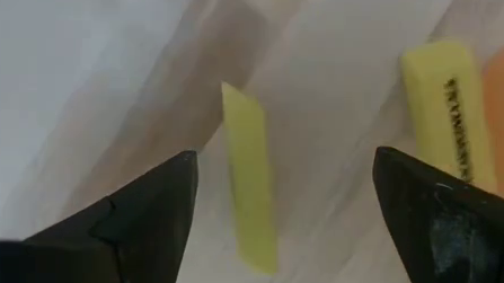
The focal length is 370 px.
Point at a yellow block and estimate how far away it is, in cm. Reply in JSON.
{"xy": [442, 81], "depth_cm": 12.1}
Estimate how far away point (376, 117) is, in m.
0.130
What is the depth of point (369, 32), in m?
0.127
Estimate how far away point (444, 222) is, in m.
0.074
